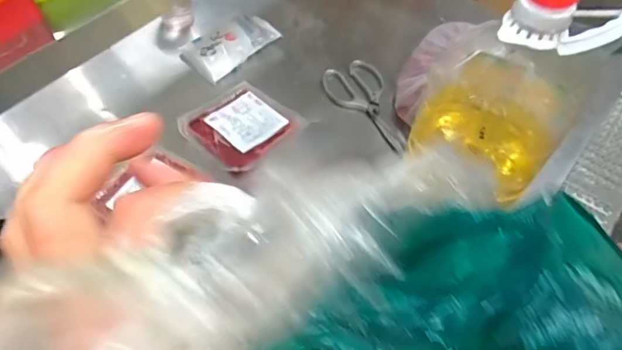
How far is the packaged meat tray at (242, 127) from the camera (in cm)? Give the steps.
Edge pixels: (177, 121), (307, 123)
Actual span ≈ 21.5 cm
Span in the image = √((307 − 177)² + (123 − 121)²) = 130 px
Focal length ≈ 440 px
Distance = focal length × actual span / span in the image = 440 × 21.5 / 130 = 72.8 cm
